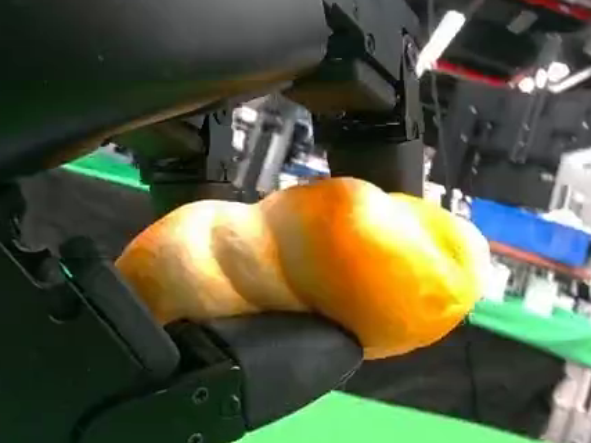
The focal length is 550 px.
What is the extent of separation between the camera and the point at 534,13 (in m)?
5.133

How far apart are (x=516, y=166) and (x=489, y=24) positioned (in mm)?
4280

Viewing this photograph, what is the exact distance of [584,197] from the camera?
1.445 metres

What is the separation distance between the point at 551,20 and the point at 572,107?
361.5 cm

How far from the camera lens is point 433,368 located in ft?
3.027

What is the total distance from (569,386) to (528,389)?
0.246ft

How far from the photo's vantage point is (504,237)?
1.020 metres

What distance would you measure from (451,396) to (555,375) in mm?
185

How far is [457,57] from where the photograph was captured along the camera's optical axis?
634.6 cm

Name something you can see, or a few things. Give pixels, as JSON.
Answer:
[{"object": "bread", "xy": [316, 262]}]

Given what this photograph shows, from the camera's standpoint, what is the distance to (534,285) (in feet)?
3.251

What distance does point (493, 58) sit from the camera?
19.800 feet

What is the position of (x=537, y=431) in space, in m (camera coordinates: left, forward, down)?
(-0.423, 0.922, 0.369)

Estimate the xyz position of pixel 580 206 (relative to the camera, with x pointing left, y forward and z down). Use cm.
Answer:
(-78.7, 144.6, -4.0)

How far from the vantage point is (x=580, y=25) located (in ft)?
15.981
